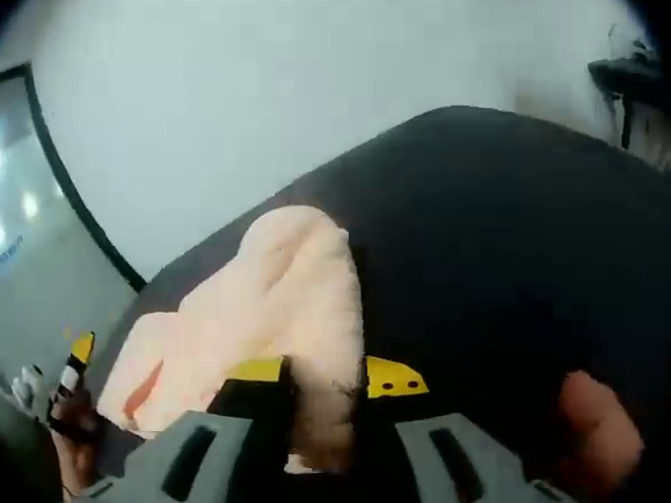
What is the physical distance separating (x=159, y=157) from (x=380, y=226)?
666mm

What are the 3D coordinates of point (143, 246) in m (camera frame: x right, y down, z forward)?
(-0.706, -0.014, 0.698)

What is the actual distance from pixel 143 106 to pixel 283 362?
2.465ft

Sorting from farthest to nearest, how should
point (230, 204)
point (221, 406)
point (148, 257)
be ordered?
point (148, 257)
point (230, 204)
point (221, 406)

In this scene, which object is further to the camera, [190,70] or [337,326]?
[190,70]

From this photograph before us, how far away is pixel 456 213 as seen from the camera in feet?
0.545

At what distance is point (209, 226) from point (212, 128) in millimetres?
295

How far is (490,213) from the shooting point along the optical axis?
14.4 centimetres

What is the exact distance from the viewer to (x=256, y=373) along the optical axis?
87 millimetres

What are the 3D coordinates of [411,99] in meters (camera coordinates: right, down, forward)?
(0.176, -0.345, 0.460)

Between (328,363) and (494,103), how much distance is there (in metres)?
0.679

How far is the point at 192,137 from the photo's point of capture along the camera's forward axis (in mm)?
503

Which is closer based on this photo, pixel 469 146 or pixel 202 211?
pixel 469 146

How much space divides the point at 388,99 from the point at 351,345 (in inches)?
21.13

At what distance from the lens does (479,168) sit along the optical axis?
0.635 ft

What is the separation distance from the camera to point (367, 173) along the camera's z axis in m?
0.338

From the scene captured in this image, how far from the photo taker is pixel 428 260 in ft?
0.485

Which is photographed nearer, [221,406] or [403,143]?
[221,406]

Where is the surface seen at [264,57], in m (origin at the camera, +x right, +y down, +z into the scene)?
(-0.155, -0.431, 0.401)

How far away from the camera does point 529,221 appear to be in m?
0.118

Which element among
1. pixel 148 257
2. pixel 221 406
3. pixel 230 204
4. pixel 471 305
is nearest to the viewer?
pixel 221 406

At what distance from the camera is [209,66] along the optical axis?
39.8 cm

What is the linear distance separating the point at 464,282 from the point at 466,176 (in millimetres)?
126
